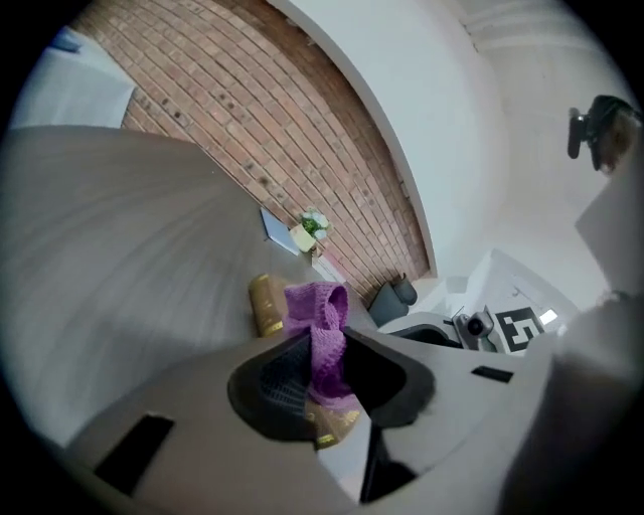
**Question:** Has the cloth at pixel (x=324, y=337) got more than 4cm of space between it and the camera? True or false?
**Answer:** True.

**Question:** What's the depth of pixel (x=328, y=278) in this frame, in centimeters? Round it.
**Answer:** Maybe 64cm.

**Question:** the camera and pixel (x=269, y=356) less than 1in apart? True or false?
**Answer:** False.

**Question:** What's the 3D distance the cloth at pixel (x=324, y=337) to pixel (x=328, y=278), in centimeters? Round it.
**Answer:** Best guess: 56cm.

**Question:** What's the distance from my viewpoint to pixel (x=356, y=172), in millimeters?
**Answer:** It's roughly 712mm from the lens.

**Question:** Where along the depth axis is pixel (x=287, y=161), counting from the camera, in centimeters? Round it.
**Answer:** Estimated at 59cm.

